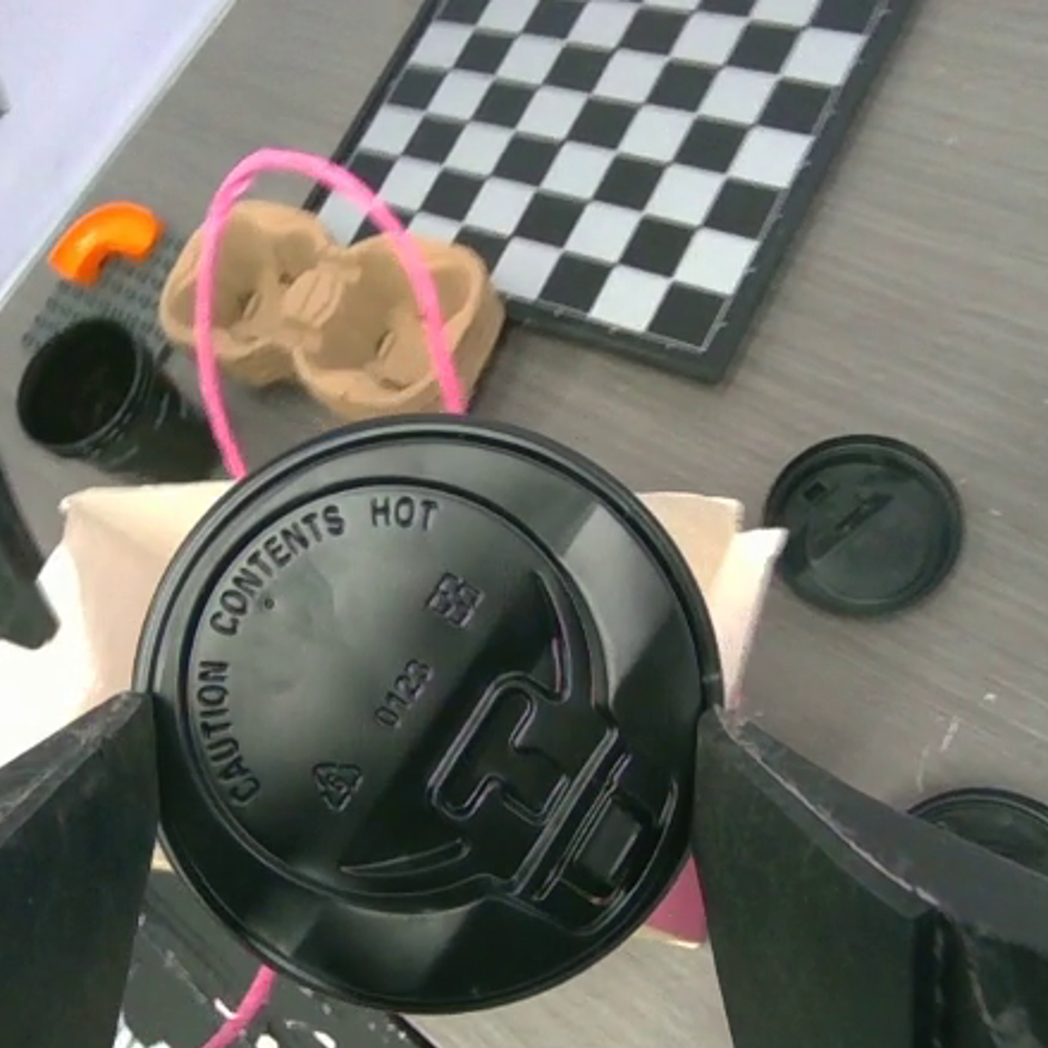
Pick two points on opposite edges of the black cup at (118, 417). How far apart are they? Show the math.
Real size ≈ 7.2 cm
Edges: (68, 457), (165, 380)
Apparent size = √((165 - 68)² + (457 - 380)²) = 124 px
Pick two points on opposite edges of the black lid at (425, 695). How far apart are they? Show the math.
Real size ≈ 8.1 cm
Edges: (359, 1001), (485, 425)
Apparent size = √((485 - 359)² + (1001 - 425)²) = 590 px
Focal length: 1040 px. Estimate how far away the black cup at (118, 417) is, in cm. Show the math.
Distance from the camera = focal length · real size / apparent size = 1040 · 7.2 / 124 = 60.4 cm
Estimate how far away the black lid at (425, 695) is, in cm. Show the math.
Distance from the camera = focal length · real size / apparent size = 1040 · 8.1 / 590 = 14.3 cm
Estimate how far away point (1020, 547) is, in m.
0.49
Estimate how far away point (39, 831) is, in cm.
9.8
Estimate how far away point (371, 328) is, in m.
0.61
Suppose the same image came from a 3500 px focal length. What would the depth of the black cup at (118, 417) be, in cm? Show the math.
Distance from the camera = focal length · real size / apparent size = 3500 · 7.2 / 124 = 203.2 cm
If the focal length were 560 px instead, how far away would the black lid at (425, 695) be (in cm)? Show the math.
Distance from the camera = focal length · real size / apparent size = 560 · 8.1 / 590 = 7.7 cm
